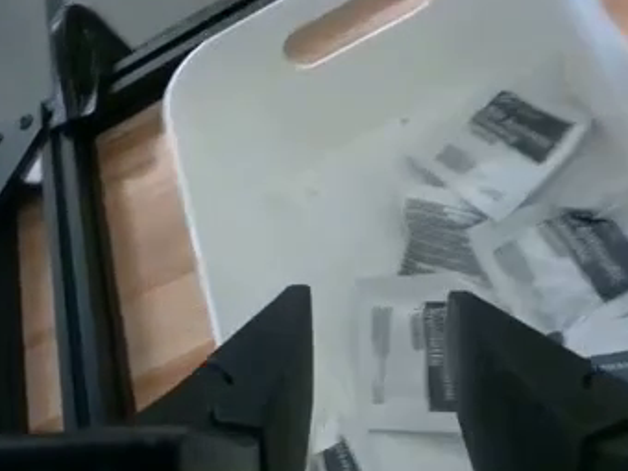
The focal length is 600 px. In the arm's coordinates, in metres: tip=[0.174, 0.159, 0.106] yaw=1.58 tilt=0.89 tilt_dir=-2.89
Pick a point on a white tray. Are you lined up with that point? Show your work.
White tray: at (270, 150)
Spot straight below the gripper: (449, 412)
Error right in the image ≈ -0.055 m
Error up in the image ≈ 0.093 m
Image right, in the arm's axes = (cos(yaw), sin(yaw)) = (cos(1.58), sin(1.58)) = (-0.009, 1.000)
Image up, in the arm's axes = (-sin(yaw), cos(yaw)) = (-1.000, -0.009)
Move = error right × image right + error up × image up = -0.055 × (-0.009, 1.000) + 0.093 × (-1.000, -0.009) = (-0.093, -0.056) m
New position = tip + move = (0.174, 0.159) + (-0.093, -0.056) = (0.081, 0.103) m
Length of the move = √((-0.093)² + (-0.056)²) = 0.109 m
Lined up (within 0.02 m)? 0.109 ≥ 0.02, so no
